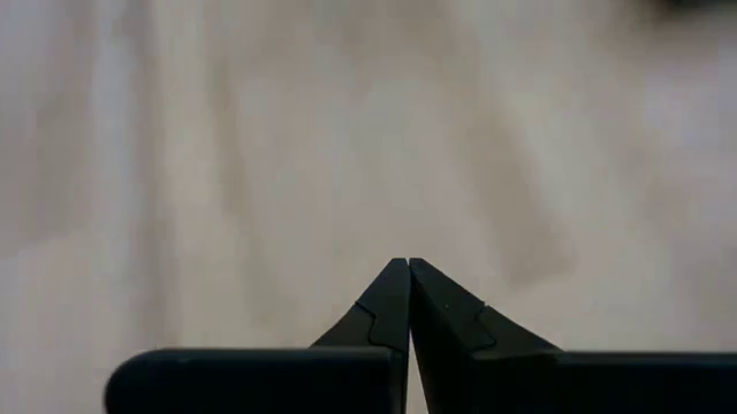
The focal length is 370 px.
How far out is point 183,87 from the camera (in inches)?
10.19

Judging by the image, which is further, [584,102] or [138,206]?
[584,102]

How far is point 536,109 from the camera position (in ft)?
0.85

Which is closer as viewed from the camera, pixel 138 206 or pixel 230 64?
pixel 138 206

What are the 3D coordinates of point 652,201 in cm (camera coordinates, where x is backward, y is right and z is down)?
(-23.5, 17.8, -0.4)

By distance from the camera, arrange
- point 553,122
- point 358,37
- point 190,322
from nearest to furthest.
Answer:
point 190,322, point 553,122, point 358,37

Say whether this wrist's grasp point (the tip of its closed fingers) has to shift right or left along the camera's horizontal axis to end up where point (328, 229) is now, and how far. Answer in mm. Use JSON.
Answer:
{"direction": "left", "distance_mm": 36}

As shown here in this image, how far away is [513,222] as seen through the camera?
0.23 m

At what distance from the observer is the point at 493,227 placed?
8.92 inches

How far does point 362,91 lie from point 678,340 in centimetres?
24.1

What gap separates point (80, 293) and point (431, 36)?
0.927 feet

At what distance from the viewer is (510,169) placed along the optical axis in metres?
0.24

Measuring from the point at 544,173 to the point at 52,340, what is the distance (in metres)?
0.30

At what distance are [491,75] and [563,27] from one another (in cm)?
7.9

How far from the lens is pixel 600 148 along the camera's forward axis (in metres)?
0.25

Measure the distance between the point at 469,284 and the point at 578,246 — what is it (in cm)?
7.2

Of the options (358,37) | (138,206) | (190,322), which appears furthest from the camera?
(358,37)

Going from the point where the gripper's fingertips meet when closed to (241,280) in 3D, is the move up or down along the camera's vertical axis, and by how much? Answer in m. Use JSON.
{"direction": "down", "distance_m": 0.022}

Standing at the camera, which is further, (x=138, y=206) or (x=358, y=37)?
(x=358, y=37)

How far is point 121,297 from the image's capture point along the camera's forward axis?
0.21 meters

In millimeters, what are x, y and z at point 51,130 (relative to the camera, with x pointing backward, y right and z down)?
(-245, -211, -51)

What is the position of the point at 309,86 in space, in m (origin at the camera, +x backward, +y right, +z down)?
(-0.261, -0.043, -0.085)

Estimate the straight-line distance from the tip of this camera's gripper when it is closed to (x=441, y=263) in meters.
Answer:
0.11

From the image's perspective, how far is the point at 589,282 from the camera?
21.5 cm

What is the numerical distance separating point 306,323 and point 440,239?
90mm

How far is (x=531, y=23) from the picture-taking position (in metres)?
0.29

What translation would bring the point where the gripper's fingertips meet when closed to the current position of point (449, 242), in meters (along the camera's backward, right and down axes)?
(-0.114, 0.036, 0.002)
